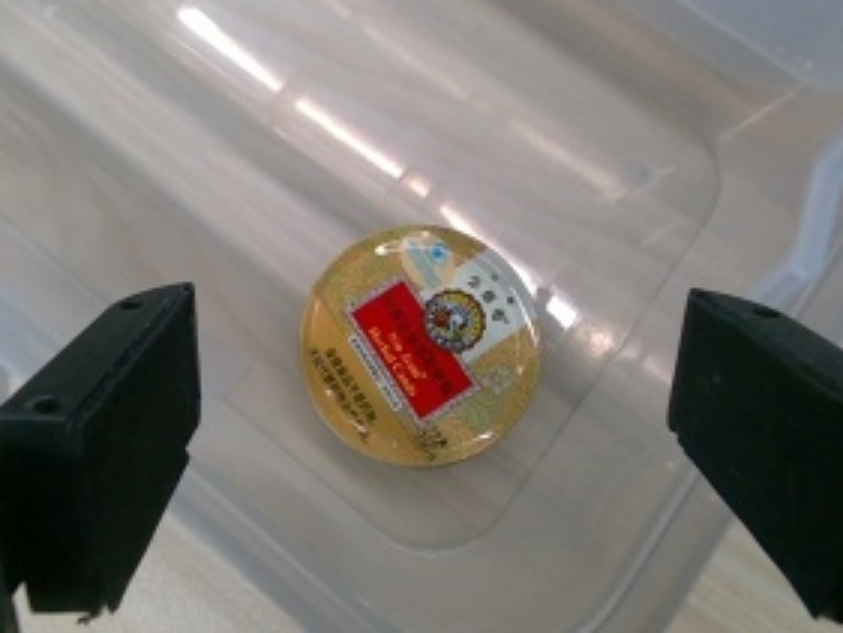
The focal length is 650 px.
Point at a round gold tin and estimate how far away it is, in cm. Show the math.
Position in the image: (421, 346)
Edges: (301, 345), (538, 345)
Apparent size = 538 - 301 = 237 px
Actual size ≈ 6.8 cm
Depth = focal length × actual size / apparent size = 650 × 6.8 / 237 = 18.6 cm
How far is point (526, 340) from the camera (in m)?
0.189
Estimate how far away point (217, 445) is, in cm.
20.7
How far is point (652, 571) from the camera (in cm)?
19.9
